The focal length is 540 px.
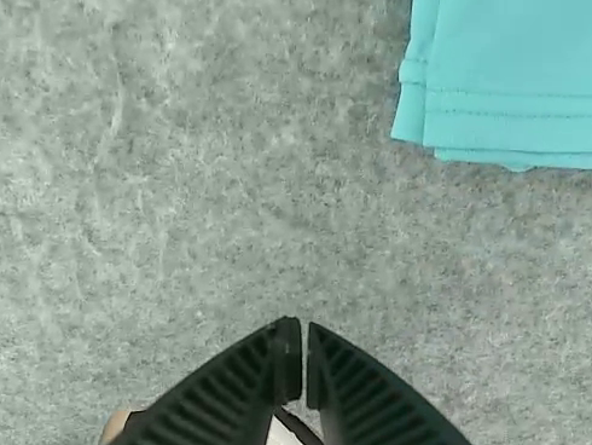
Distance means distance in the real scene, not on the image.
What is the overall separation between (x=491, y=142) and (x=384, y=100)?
4.8 centimetres

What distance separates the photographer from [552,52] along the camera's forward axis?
17.0cm

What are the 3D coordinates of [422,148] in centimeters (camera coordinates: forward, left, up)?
(21.2, -5.0, 2.9)

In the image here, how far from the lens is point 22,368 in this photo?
25.1cm

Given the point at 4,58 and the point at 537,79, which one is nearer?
the point at 537,79

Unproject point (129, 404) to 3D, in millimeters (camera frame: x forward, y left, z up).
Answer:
(255, 76, -84)

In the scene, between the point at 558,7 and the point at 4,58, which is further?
the point at 4,58

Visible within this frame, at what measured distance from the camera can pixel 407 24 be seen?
199 mm

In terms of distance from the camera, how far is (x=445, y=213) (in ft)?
0.72

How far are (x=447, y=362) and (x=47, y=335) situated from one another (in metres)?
0.18

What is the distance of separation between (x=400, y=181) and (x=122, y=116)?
11.0cm

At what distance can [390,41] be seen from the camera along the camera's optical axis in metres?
0.20

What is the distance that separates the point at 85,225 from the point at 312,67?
0.11m

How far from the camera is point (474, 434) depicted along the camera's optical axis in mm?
251

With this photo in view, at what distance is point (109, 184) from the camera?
8.80 inches

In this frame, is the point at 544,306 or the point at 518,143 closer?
the point at 518,143

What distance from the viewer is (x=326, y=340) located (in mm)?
127

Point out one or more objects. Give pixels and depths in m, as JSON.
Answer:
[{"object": "teal shirt", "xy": [561, 53], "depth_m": 0.170}]
